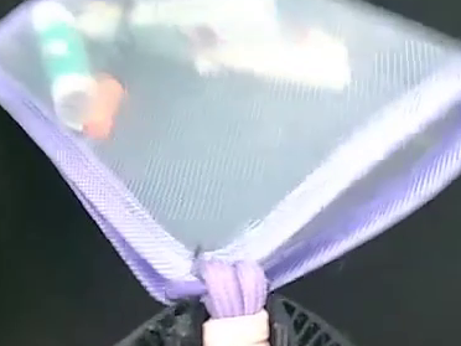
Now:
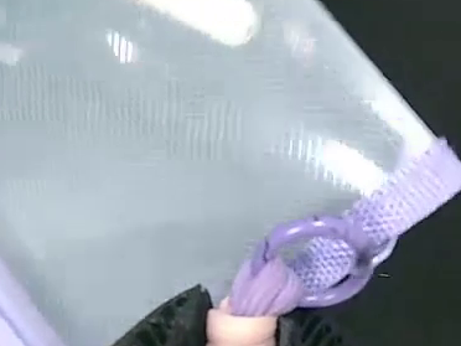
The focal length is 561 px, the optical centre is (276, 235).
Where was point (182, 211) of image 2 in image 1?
out of view
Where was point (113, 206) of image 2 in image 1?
out of view
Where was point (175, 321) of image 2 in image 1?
on the gripper
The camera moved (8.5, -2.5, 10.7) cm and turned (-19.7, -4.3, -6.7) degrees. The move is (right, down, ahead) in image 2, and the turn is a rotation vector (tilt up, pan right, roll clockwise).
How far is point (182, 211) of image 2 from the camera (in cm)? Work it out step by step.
Match in image 1: out of view, so can't triangulate
Depth by eye ≈ 19.3 cm
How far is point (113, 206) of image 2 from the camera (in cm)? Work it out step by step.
Match in image 1: out of view, so can't triangulate
Depth by eye ≈ 19.2 cm
